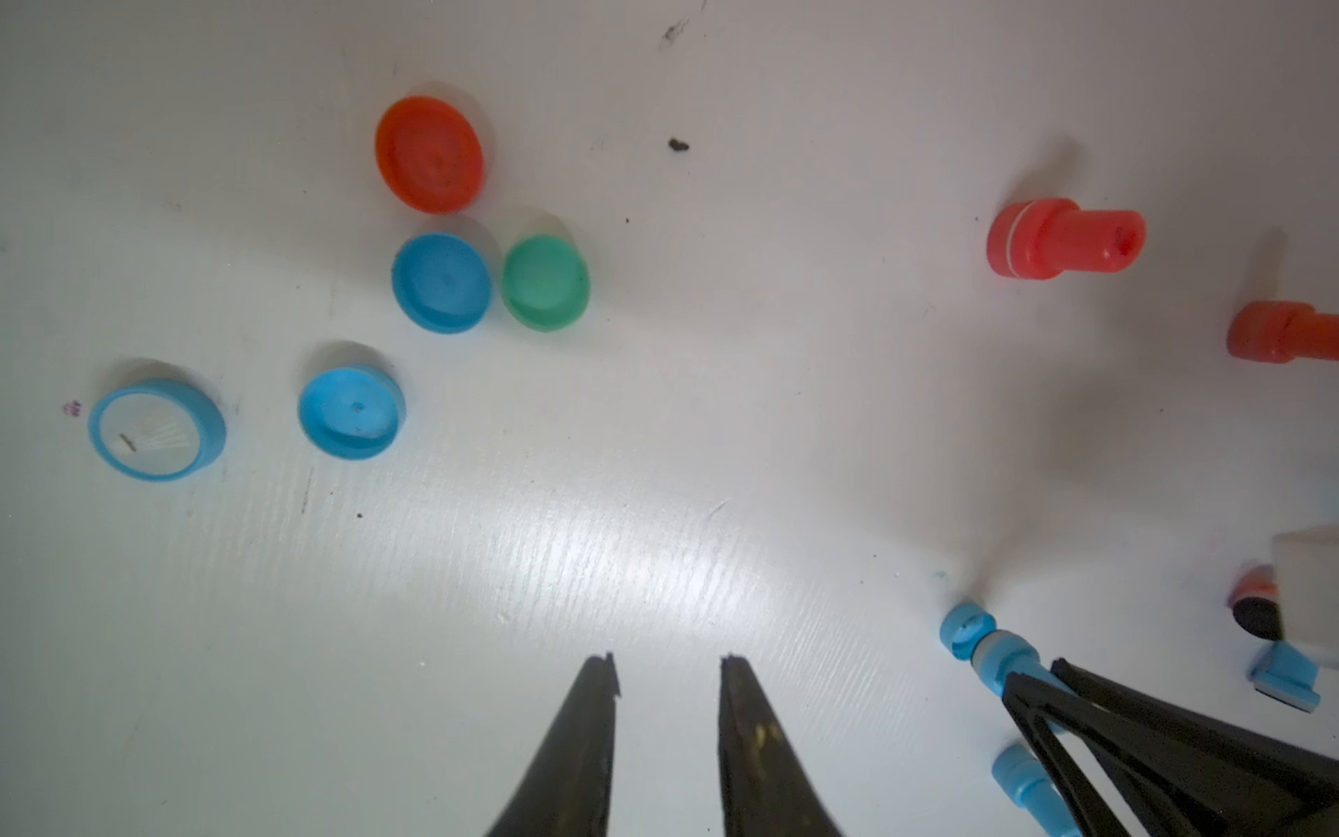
In the camera's frame, with x forward, y left, z up, what is the (x, y, z) position of the whole red stamp in millimeters? [157, -133, 55]
